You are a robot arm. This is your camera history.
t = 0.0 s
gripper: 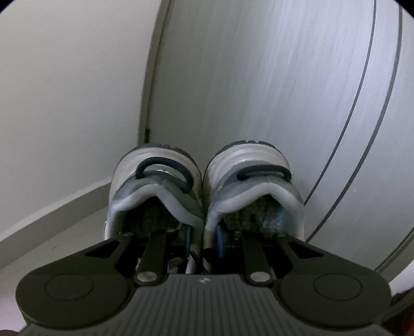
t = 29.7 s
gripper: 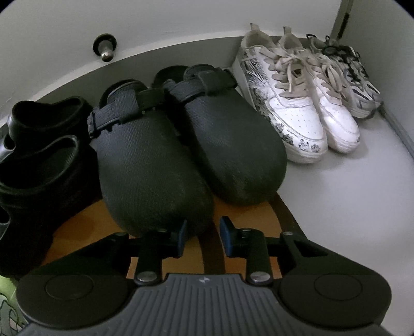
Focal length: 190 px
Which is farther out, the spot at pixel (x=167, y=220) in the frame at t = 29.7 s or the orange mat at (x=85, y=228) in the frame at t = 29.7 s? the orange mat at (x=85, y=228) in the frame at t = 29.7 s
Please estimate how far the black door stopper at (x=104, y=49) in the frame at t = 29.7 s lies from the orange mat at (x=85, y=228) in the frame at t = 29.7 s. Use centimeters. 25.5 centimeters
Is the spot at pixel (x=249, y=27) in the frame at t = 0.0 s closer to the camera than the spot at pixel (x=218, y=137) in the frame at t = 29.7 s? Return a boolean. false
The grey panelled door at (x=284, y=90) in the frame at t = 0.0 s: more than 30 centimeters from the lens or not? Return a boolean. true
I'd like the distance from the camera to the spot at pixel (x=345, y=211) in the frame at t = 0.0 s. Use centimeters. 37.8 centimeters
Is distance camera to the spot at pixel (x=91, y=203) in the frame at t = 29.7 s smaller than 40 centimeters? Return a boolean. true
